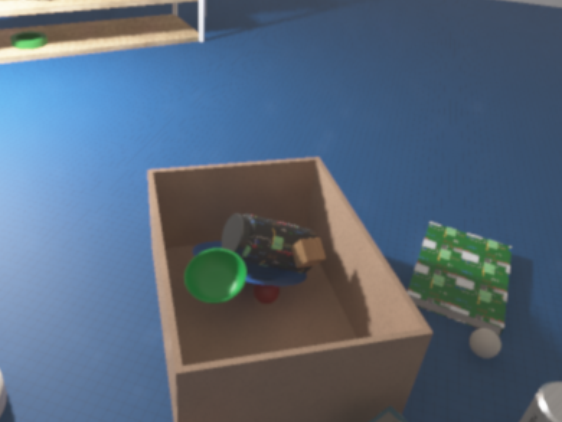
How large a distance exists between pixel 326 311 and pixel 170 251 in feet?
0.979

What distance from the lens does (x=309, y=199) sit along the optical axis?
3.213 ft

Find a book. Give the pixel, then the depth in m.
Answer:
[461,277], 0.946 m

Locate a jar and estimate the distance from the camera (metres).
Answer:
(264, 241), 0.803 metres

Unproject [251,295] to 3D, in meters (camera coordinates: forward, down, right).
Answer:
(0.881, 0.141, -0.050)

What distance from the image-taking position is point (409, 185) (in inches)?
47.56

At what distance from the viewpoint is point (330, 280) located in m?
0.919

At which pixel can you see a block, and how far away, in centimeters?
(309, 252), 79.8 centimeters

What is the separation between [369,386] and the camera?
26.32 inches

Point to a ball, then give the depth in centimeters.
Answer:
(484, 343), 80.8 centimeters

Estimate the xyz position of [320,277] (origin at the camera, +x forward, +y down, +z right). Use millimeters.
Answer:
(934, 116, 69)

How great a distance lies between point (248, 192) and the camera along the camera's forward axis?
0.930 meters

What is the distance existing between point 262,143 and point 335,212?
19.07 inches

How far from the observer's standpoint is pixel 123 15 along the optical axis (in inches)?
80.03

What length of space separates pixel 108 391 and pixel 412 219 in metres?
0.676

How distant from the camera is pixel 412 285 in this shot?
91.6cm

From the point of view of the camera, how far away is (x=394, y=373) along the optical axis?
666 mm
